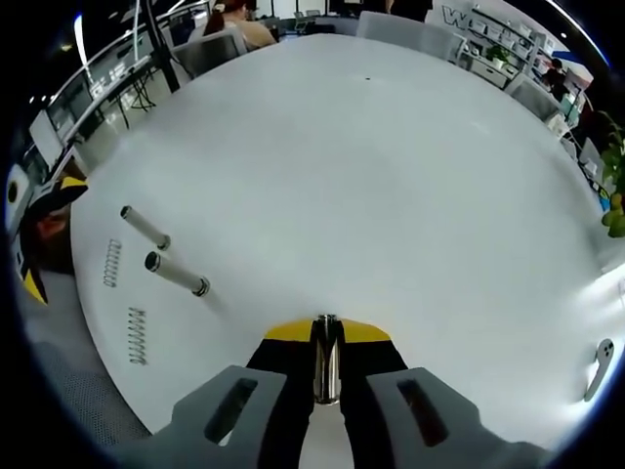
**Depth estimate for the spot at pixel column 344, row 191, please. Answer in mm. A rough figure will do. Format: JSON**
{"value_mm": 178}

**Need the farther of the spot at pixel column 274, row 72 and the spot at pixel column 404, row 200 from the camera. Format: JSON**
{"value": "spot at pixel column 274, row 72"}

**Now find how far the spot at pixel column 274, row 72 is from the spot at pixel column 326, row 319. Answer in mm. A rough figure will do. Format: JSON**
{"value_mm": 475}

